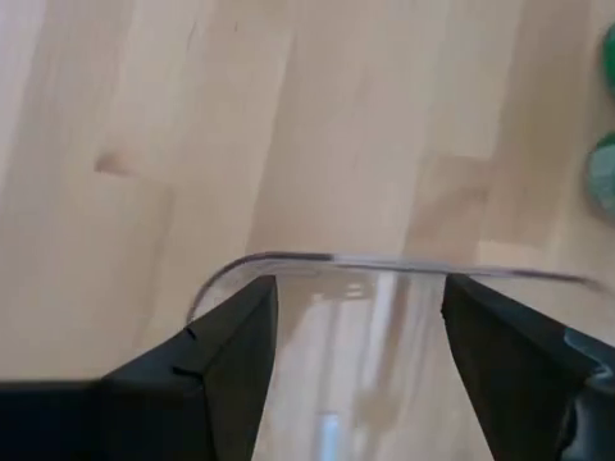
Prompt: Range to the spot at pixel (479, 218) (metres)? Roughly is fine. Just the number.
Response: 0.26

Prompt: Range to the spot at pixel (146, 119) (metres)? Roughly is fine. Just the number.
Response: 0.25

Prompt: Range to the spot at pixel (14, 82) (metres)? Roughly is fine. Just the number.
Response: 0.25

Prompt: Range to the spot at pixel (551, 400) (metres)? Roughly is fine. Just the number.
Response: 0.07

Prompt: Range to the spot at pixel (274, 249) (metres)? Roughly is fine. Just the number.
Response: 0.25

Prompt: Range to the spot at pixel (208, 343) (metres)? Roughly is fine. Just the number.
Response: 0.07

